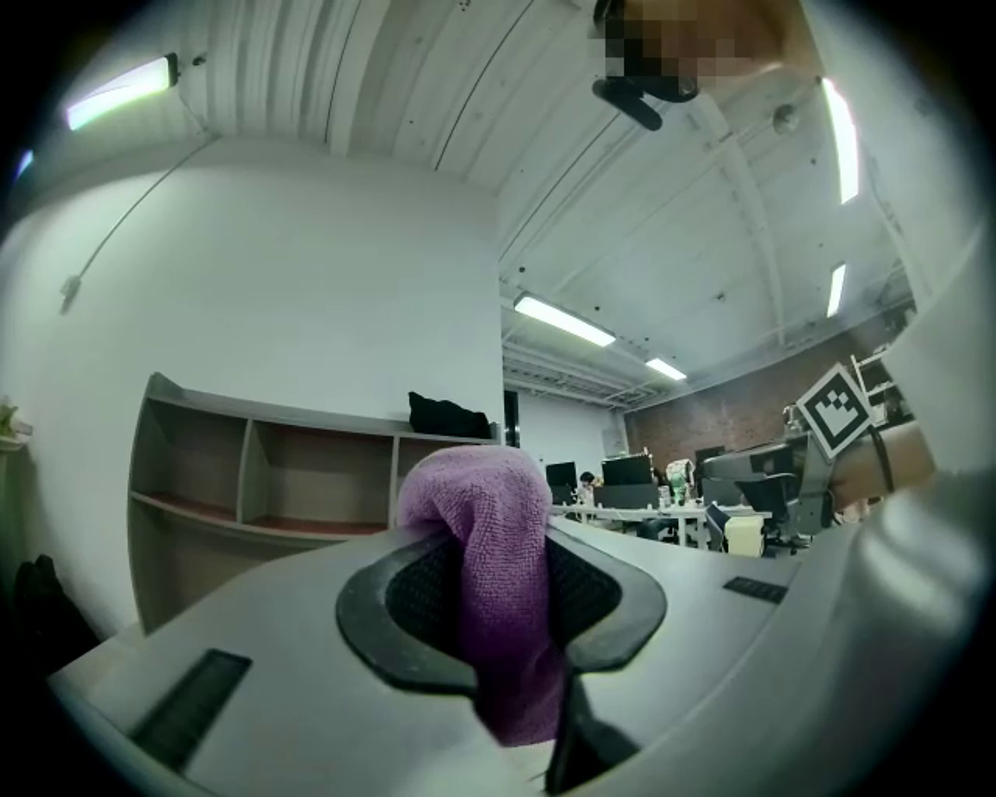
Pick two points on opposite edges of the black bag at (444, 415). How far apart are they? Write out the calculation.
True size ~ 20.5 cm
Edge pixels: (411, 412), (487, 420)
Size in the image = sqrt((487 - 411)**2 + (420 - 412)**2) = 76 px
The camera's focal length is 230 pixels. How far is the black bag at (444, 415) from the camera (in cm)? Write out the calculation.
Distance from the camera = focal length * true size / size in the image = 230 * 20.5 / 76 = 62.0 cm
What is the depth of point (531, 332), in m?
2.91
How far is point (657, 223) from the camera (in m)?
1.40
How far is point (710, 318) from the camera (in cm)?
239.4
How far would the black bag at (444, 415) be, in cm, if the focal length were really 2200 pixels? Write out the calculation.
Distance from the camera = focal length * true size / size in the image = 2200 * 20.5 / 76 = 593.4 cm
